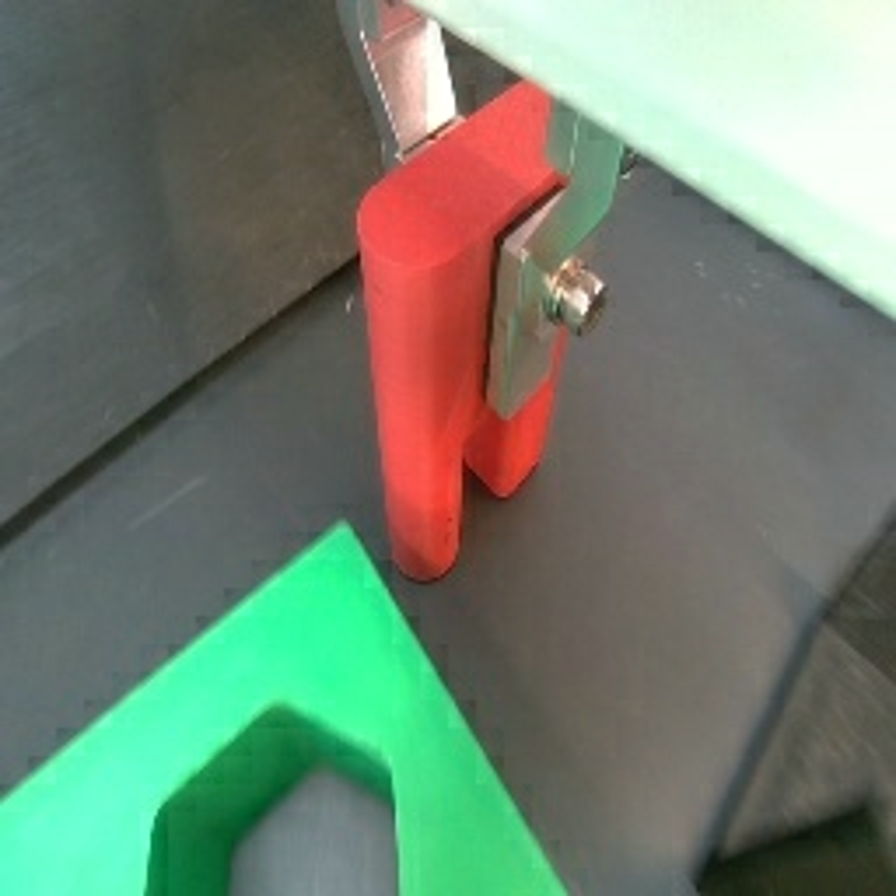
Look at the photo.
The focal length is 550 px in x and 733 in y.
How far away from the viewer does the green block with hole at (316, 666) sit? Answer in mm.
123
